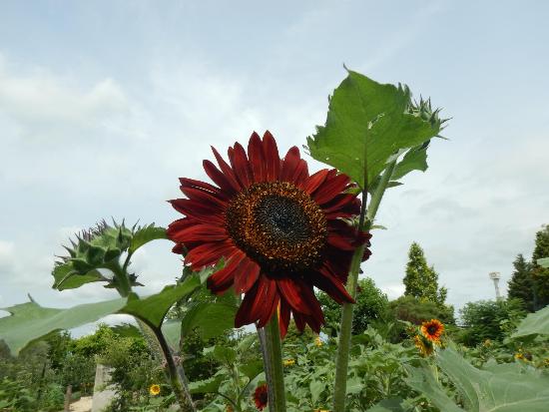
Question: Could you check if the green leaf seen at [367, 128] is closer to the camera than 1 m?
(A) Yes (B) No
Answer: (A)

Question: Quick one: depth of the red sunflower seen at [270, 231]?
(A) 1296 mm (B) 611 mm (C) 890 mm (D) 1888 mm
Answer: (B)

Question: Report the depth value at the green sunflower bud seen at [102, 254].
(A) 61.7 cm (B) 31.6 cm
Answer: (A)

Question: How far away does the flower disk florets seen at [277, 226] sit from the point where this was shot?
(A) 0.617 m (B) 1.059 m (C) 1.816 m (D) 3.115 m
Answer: (A)

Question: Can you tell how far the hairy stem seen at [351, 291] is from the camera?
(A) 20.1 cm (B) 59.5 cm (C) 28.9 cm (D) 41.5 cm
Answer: (B)

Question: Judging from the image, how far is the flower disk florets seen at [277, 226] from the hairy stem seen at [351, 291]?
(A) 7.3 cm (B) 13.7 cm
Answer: (A)

